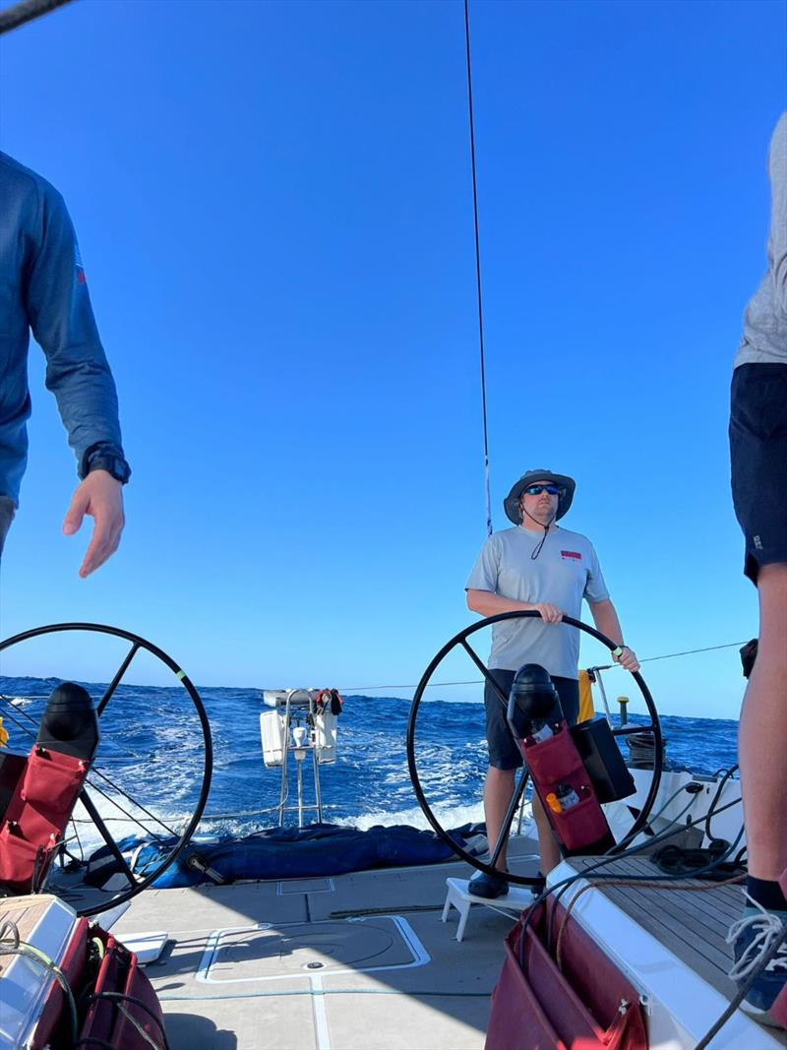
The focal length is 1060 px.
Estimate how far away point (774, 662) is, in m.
2.56
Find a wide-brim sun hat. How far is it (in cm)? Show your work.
Location: (533, 480)
Opposite edges: (503, 503), (575, 482)
Size in the image = sqrt((575 - 503)^2 + (503 - 482)^2) = 75 px
Real size ≈ 34.1 cm
Distance from the camera = focal length * real size / size in the image = 1060 * 34.1 / 75 = 481.9 cm
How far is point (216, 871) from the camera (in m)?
5.56
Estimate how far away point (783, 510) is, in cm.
258.7
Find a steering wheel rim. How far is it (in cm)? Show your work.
Location: (487, 676)
Opposite edges: (407, 731), (661, 737)
Size in the image = sqrt((661 - 407)^2 + (737 - 731)^2) = 254 px
Real size ≈ 93.9 cm
Distance from the camera = focal length * real size / size in the image = 1060 * 93.9 / 254 = 391.9 cm
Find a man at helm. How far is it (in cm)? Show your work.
Location: (528, 640)
Opposite edges: (506, 892), (553, 472)
Size in the image = sqrt((553 - 506)^2 + (892 - 472)^2) = 423 px
Real size ≈ 181.3 cm
Distance from the camera = focal length * real size / size in the image = 1060 * 181.3 / 423 = 454.3 cm
